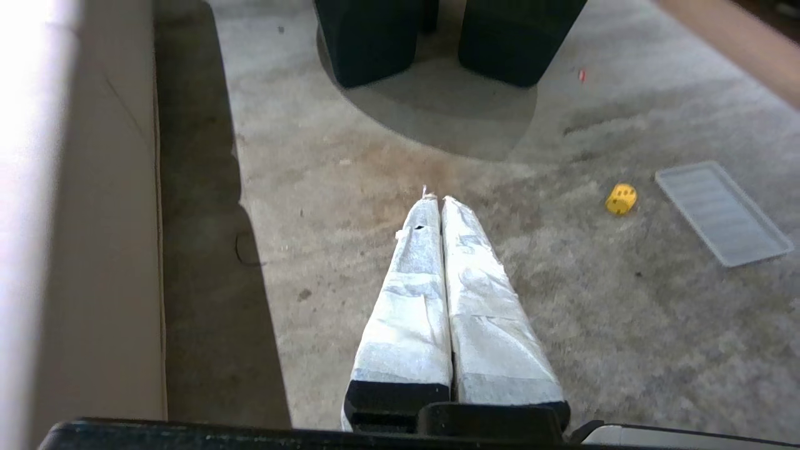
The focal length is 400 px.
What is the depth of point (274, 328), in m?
0.724
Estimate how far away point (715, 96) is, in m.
1.164
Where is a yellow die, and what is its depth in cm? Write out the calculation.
Location: (620, 200)
Edge pixels: (613, 212), (630, 185)
Apparent size = sqrt((630 - 613)**2 + (212 - 185)**2) = 32 px
Actual size ~ 6.7 cm
Distance = focal length * actual size / apparent size = 400 * 6.7 / 32 = 83.8 cm
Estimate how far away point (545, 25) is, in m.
0.967
